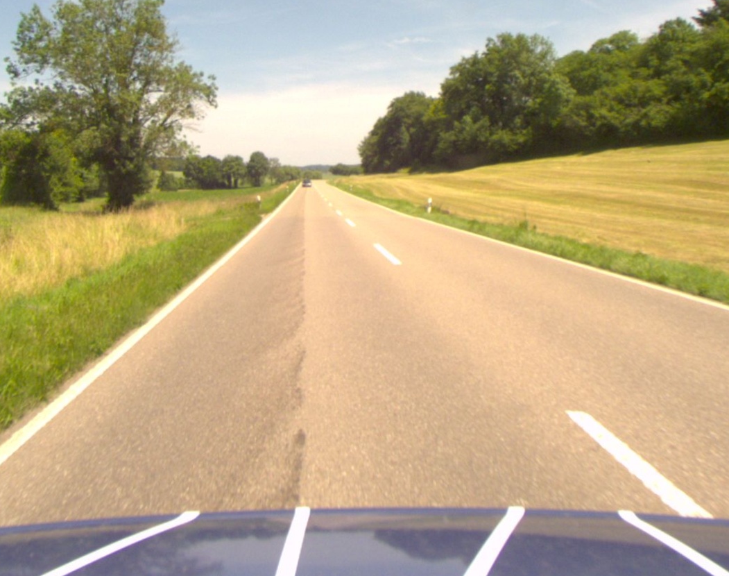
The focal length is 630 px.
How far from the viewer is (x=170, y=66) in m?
51.7

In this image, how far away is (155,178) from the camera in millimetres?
56015

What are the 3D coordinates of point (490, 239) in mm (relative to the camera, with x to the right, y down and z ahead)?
(3563, -1502, 19071)

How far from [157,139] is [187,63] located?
37.5 ft

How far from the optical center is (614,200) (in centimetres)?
4371

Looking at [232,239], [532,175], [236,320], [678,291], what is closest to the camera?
[236,320]

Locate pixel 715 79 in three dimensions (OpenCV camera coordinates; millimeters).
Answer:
(42613, -25961, 79548)

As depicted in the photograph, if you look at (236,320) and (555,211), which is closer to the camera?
(236,320)

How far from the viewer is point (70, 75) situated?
49.5m

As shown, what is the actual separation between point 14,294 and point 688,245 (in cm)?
2181

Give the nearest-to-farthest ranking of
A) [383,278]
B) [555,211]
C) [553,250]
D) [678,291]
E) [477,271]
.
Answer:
[678,291]
[383,278]
[477,271]
[553,250]
[555,211]

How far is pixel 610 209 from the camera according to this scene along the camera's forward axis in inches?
1536

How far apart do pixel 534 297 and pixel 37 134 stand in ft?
203

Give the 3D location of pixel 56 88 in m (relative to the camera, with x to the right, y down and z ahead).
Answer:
(-25.79, -16.34, 48.33)

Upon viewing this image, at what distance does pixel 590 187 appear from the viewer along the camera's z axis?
52638 mm

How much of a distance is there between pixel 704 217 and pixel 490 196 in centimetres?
2489

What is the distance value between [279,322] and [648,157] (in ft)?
237

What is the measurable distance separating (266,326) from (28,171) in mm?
62014

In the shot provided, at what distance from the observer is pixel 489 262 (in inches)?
531

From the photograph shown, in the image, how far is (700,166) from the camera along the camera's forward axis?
53837 millimetres

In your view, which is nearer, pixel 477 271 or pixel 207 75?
pixel 477 271

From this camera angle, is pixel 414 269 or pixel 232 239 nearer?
pixel 414 269

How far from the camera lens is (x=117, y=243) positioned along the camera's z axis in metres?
19.4
